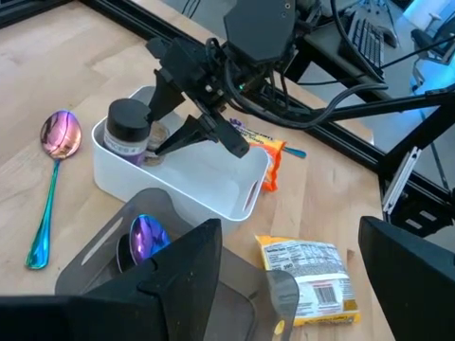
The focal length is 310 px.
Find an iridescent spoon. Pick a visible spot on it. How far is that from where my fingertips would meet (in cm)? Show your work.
Where the fingertips would meet: at (287, 227), depth ≈ 11.0 cm
Iridescent spoon: at (150, 240), depth ≈ 32.0 cm
Forward = object depth − fingertip depth = 32.0 − 11.0 = 21.0 cm
Right of the fingertips ≈ -12.4 cm
Down from the fingertips ≈ 5.0 cm
Straight-line distance = √(forward² + right² + down²) = √(21.0² + (-12.4)² + 5.0²) = 24.9 cm
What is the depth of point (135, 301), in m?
0.054
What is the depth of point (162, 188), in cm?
33.0
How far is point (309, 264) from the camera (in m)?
0.406
